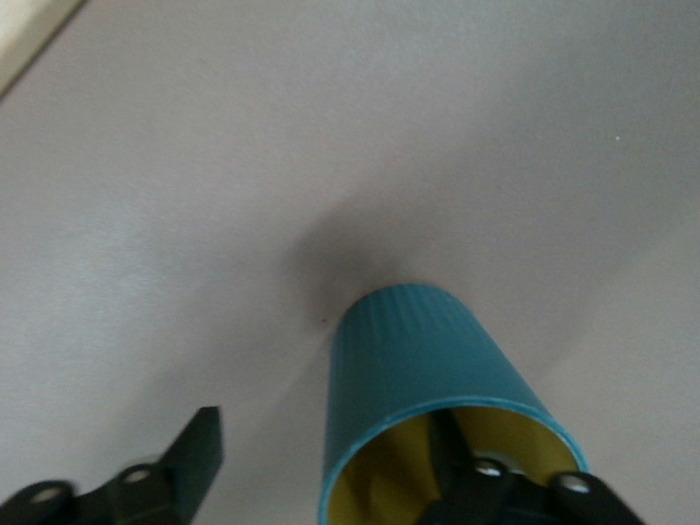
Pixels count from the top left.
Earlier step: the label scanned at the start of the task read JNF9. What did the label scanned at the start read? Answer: JNF9
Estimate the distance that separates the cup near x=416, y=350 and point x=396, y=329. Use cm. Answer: 1.8 cm
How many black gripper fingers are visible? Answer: Two
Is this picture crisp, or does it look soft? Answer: It looks rather soft and slightly blurry, with dim, muted lighting.
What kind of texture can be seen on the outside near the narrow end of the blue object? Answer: Fine ridges
